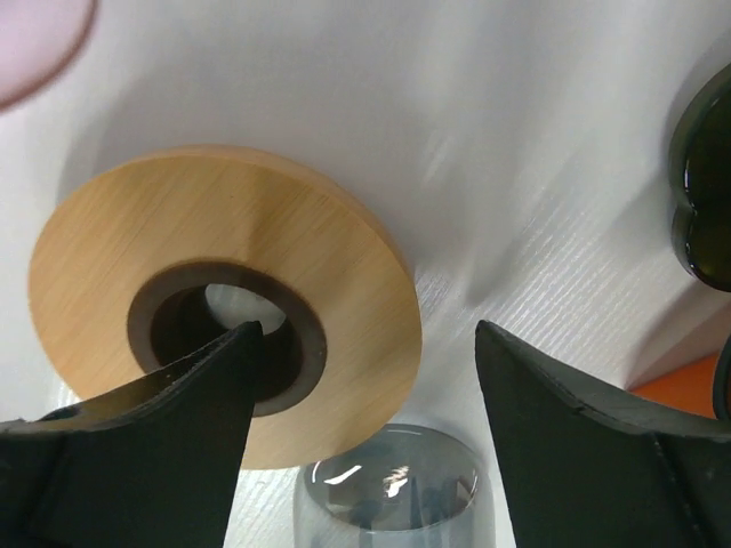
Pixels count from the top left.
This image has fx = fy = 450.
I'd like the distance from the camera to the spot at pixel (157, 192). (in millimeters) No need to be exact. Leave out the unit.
115
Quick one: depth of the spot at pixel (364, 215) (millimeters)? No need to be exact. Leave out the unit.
129
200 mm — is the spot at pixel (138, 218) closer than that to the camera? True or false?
True
